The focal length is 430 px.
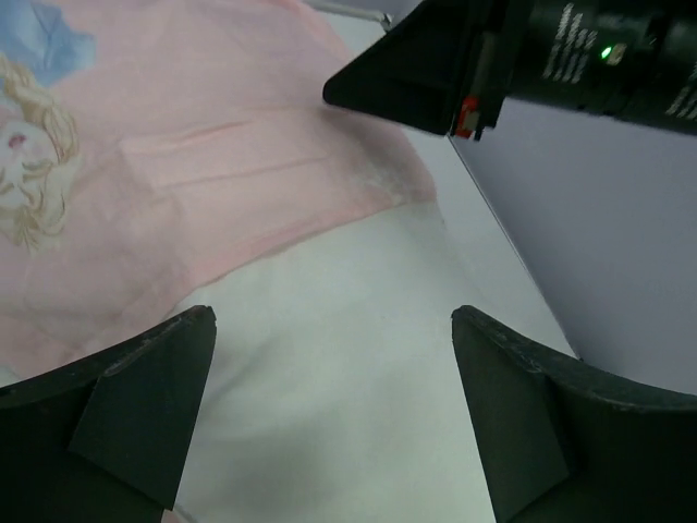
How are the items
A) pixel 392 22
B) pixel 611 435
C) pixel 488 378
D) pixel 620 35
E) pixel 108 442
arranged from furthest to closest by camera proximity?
pixel 392 22
pixel 620 35
pixel 488 378
pixel 108 442
pixel 611 435

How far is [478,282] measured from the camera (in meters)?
0.563

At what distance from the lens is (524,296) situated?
0.606 m

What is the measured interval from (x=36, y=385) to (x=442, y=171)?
1.954 feet

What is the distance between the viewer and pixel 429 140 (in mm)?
640

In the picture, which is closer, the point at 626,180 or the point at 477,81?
the point at 477,81

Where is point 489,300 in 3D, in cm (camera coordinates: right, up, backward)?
(18.1, -4.3, -55.9)

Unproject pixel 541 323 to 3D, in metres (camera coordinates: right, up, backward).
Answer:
(0.271, -0.079, -0.604)

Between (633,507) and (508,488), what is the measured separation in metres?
0.045

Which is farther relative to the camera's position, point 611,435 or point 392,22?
point 392,22

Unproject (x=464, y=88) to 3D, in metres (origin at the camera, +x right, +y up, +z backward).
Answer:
(0.053, 0.085, -0.201)

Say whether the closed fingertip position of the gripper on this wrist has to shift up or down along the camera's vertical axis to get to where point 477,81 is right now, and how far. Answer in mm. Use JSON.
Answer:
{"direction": "up", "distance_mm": 102}

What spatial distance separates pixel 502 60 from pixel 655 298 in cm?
52.3

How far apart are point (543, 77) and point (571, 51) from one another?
0.046ft

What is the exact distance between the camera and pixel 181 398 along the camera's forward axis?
12.1cm

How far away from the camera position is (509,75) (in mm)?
190

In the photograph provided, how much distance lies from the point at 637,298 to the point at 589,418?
0.623 m

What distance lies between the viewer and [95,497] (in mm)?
82

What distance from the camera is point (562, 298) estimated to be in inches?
25.77

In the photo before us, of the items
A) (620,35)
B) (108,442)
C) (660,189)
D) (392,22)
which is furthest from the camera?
(392,22)

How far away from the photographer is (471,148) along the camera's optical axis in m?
0.711

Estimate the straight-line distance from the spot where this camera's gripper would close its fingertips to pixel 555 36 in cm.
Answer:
15.0

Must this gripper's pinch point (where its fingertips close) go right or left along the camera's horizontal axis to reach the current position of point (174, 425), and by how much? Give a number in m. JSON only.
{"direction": "left", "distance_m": 0.043}

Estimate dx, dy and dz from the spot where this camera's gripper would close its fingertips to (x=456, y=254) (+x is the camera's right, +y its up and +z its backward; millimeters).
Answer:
(142, 33, -401)

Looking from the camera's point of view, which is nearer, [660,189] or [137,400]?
[137,400]

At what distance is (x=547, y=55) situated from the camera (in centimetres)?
18.3

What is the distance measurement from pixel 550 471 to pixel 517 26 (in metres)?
0.176
